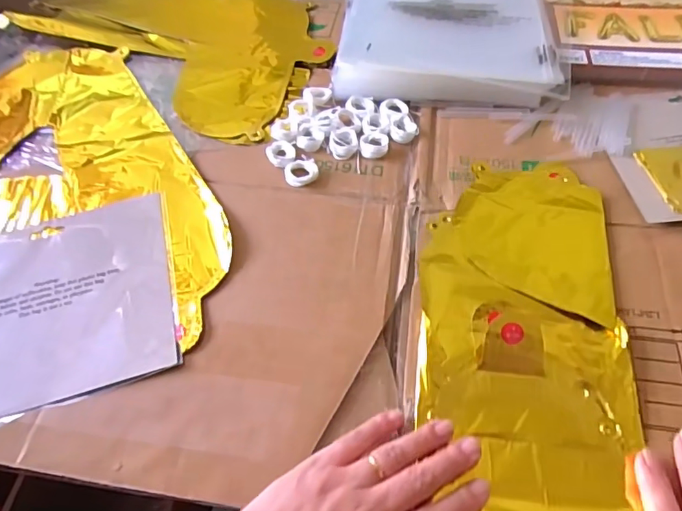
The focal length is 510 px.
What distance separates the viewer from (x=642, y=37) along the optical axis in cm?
52.4

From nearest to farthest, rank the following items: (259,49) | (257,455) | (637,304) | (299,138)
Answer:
(257,455)
(637,304)
(299,138)
(259,49)

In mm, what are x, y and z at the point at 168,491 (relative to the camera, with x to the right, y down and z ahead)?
(-111, 152, 334)

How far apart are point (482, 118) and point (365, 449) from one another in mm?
331

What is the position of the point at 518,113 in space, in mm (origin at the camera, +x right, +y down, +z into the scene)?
(174, -139, 489)

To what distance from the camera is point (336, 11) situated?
624mm

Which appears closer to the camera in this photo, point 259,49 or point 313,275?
point 313,275

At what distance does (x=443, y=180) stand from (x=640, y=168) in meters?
0.171

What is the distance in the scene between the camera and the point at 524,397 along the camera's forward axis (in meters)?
0.344

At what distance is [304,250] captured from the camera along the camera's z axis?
1.368 ft

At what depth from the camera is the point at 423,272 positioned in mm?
400

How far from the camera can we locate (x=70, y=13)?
641mm

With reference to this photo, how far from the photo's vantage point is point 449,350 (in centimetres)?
36.4

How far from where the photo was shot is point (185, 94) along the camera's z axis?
0.525 metres

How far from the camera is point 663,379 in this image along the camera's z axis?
346mm

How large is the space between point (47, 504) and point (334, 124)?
2.507 feet

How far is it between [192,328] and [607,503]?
0.983 feet

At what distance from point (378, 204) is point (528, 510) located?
0.824 ft

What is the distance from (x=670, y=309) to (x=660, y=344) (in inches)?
1.26

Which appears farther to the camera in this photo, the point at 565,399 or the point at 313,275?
the point at 313,275

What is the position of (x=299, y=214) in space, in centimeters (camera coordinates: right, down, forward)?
(-3.6, -3.6, 43.9)

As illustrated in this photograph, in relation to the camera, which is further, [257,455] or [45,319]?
[45,319]

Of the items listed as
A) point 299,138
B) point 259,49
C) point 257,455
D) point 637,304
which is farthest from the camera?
point 259,49
